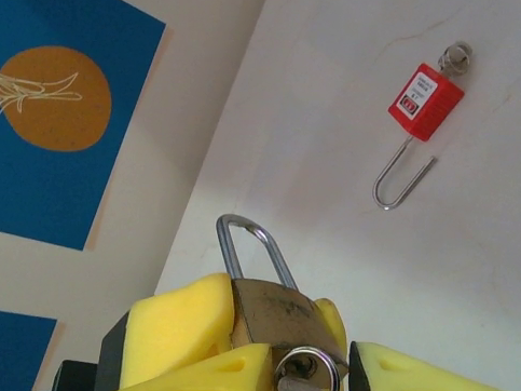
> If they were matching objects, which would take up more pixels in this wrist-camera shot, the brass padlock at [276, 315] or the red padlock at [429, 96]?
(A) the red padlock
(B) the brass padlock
B
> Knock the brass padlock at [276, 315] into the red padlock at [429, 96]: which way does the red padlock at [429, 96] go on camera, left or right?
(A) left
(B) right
B
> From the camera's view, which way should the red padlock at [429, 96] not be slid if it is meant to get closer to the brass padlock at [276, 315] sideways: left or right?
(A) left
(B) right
B
